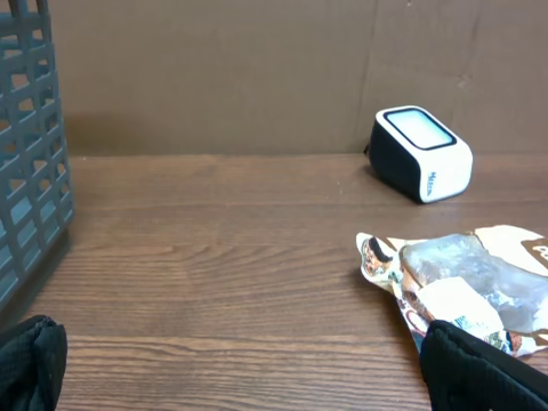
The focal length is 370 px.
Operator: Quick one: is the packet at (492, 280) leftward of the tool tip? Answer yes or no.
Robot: No
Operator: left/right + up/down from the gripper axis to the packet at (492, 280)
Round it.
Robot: Right: 8in, then down: 4in
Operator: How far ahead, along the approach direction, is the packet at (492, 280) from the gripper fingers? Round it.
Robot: About 7in
